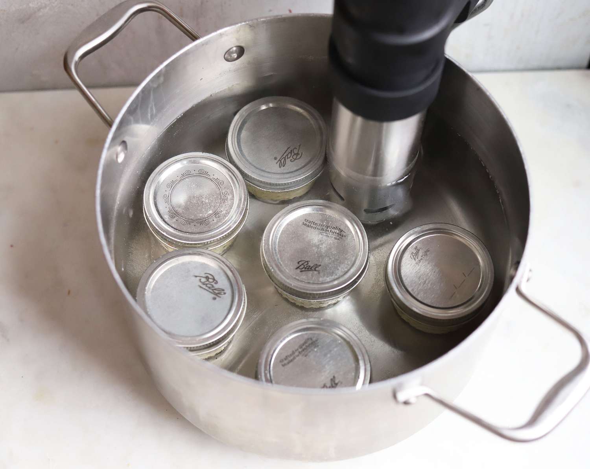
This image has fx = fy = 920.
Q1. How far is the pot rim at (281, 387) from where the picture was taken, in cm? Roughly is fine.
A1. 52cm

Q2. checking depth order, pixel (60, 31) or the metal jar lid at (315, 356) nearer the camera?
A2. The metal jar lid at (315, 356)

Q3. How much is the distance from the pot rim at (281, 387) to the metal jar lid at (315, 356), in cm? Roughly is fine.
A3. 11cm

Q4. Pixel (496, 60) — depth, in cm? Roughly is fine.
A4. 83cm

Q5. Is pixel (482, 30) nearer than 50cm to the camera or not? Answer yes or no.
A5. No

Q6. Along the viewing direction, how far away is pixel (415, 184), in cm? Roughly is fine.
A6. 75cm

